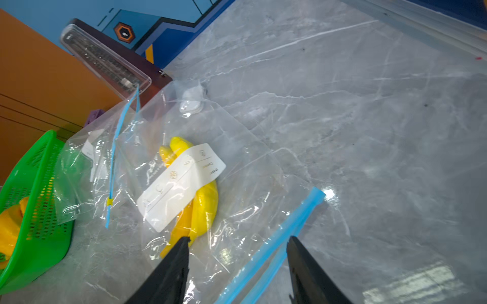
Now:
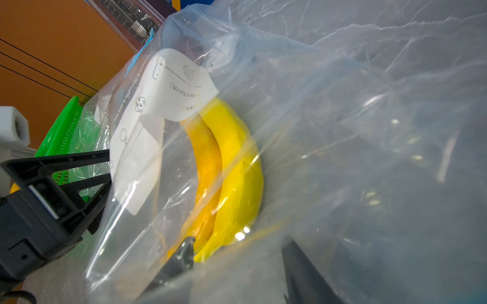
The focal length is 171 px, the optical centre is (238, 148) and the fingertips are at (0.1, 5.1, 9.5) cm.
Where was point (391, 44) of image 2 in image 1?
[280, 106]
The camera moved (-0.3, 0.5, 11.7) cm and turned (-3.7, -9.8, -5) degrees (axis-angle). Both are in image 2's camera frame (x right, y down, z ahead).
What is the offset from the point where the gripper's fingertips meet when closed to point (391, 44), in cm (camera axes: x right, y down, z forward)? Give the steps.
Match in image 1: (280, 106)
Lens distortion: small
Without the rotation = (280, 106) rotated by (3.7, 9.8, 5) degrees = (318, 97)
Parallax in x = 318 - 391 = -73 px
Pixels from centre = 318 - 238 = 80 px
Depth = (focal length · move right - pixels from centre · move ahead) / parallax = (171 · (-0.3) - 80 · 11.7) / (-73) = (-51.3 - 936) / (-73) = -987.3 / (-73) = 13.5 cm
Right of the camera ≈ 12.2 cm
Down from the camera ≈ -7.7 cm
From the fingertips = (right, down, depth) - fingertips = (12.2, -7.7, 13.5) - (0.1, 5.1, 9.5) = (12.1, -12.8, 4.0) cm
Would closing now pinch that exact spot? no
